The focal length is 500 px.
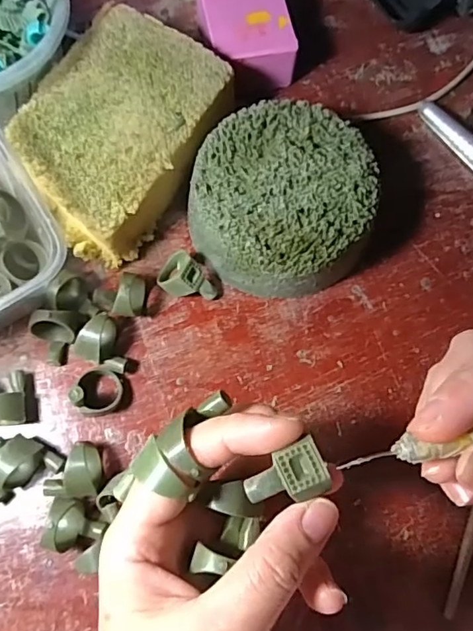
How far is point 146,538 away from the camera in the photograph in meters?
0.178

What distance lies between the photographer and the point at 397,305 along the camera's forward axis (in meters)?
0.301

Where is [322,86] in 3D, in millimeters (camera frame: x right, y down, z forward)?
(58, -155, 342)

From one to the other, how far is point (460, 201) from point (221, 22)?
0.187 metres

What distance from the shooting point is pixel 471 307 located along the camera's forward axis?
302 millimetres

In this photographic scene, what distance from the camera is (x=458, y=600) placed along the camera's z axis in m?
0.257

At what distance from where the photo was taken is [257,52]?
0.311 metres

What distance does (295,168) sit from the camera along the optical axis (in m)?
0.273

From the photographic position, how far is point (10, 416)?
0.854 ft

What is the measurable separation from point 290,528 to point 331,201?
169 millimetres

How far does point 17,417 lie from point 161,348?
8.3cm

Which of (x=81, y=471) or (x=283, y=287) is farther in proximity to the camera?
(x=283, y=287)

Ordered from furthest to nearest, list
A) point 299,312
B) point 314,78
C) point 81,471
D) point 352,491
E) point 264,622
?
point 314,78 > point 299,312 > point 352,491 > point 81,471 > point 264,622

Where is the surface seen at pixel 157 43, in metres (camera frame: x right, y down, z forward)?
(-0.046, -0.158, 0.293)

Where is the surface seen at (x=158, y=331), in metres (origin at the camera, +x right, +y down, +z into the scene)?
(-0.045, 0.009, 0.290)

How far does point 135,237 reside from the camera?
29.5 centimetres

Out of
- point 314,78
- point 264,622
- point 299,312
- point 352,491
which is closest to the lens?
point 264,622

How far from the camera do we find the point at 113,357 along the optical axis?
0.922 ft

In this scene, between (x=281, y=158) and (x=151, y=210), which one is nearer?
(x=281, y=158)

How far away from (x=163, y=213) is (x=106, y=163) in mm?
48

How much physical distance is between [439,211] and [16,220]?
0.252 meters

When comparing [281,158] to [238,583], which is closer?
[238,583]

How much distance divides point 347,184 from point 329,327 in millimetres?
81
